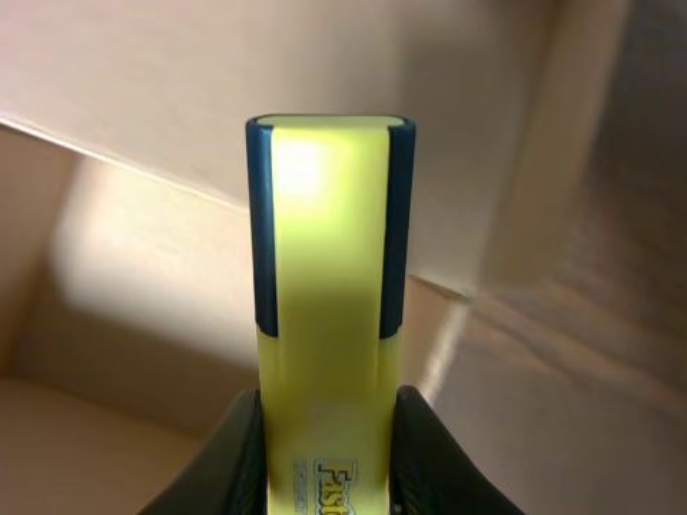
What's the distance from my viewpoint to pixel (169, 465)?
Estimated at 8.8 inches.

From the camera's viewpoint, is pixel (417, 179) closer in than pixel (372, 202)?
no

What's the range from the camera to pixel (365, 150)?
I'd say 2.6 inches.

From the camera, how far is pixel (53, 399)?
It's about 9.4 inches away.

